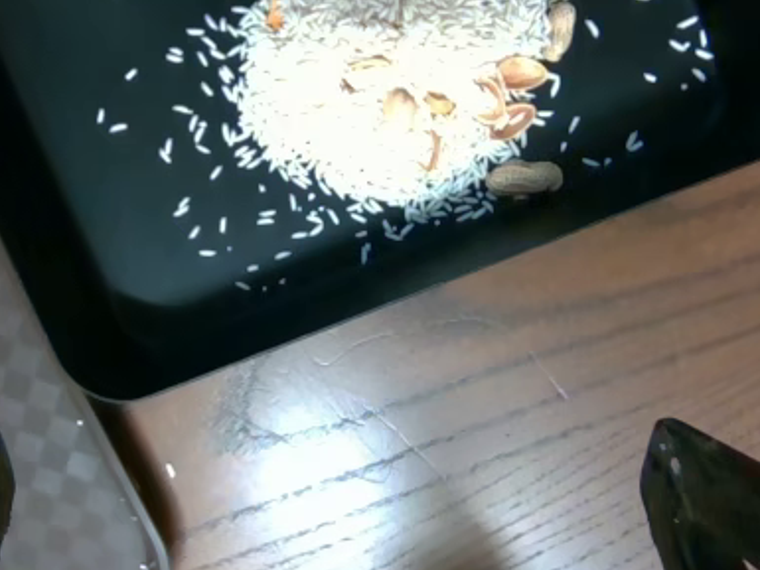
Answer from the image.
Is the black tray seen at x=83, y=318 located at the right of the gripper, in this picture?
no

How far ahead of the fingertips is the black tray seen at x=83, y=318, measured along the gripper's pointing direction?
0.143 metres or so.

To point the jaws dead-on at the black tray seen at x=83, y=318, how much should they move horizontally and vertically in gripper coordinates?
It's 0.091 metres to the left and 0.058 metres down.

